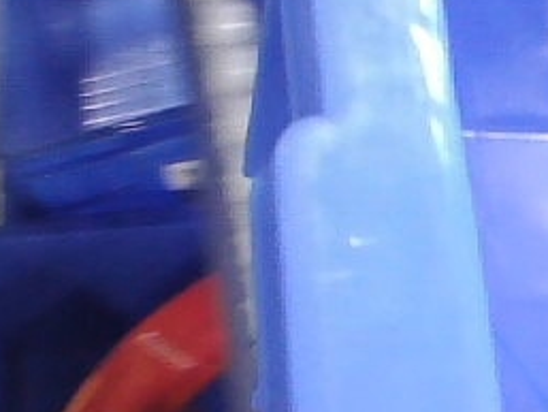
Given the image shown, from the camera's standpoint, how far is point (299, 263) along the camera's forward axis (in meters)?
0.10

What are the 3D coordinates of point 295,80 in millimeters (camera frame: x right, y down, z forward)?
(2, -14, 117)

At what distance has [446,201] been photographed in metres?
0.10

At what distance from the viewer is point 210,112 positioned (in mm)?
458

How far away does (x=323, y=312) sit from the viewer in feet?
0.32

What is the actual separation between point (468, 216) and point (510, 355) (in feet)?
0.65

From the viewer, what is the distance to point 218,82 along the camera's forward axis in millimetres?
459

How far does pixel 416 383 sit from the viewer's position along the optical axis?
3.77 inches

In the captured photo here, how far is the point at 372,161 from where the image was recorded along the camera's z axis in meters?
0.11

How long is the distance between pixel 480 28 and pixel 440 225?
0.648 feet

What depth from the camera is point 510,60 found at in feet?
0.99

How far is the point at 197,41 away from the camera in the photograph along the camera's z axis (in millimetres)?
479

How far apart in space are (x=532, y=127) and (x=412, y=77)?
0.734 ft

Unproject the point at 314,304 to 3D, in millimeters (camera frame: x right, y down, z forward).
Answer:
(4, 9, 99)

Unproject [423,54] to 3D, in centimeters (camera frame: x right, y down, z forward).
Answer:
(1.6, -1.6, 11.3)

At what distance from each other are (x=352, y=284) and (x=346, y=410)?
12mm
